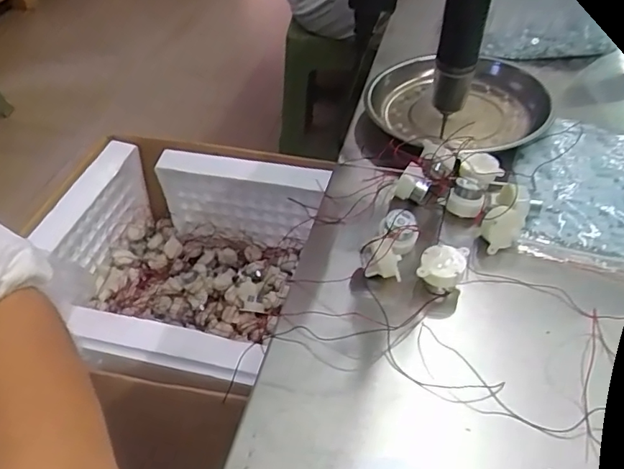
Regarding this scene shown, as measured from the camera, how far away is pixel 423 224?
480 mm

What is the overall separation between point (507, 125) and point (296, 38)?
0.765 m

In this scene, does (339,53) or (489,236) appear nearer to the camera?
(489,236)

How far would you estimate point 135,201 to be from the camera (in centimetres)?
91.1

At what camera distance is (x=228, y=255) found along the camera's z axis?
0.901 metres

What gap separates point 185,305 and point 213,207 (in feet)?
0.550

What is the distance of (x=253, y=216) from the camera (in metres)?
0.880

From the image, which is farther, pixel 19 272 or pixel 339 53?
pixel 339 53

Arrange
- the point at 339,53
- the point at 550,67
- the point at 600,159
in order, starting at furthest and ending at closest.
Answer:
the point at 339,53
the point at 550,67
the point at 600,159

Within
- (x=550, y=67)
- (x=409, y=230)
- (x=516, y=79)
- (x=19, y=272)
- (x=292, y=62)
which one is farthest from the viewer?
(x=292, y=62)

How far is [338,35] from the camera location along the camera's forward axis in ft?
3.842

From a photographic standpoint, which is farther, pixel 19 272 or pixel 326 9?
pixel 326 9

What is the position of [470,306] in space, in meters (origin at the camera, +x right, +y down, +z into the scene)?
(0.119, 0.054, 0.404)

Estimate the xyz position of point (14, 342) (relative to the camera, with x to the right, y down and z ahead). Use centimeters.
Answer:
(-15.7, 5.7, 28.3)

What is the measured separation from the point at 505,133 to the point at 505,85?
65mm

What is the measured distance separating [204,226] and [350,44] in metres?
0.526

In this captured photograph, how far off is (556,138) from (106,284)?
65.9cm

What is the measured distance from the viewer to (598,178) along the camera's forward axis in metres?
0.458

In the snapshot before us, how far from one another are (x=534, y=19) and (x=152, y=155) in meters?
0.570

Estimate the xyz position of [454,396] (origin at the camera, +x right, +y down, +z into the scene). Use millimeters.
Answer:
(92, 104, 346)

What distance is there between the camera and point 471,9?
1.363 feet

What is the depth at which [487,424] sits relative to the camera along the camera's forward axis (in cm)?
33.5

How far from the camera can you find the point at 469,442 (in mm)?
326
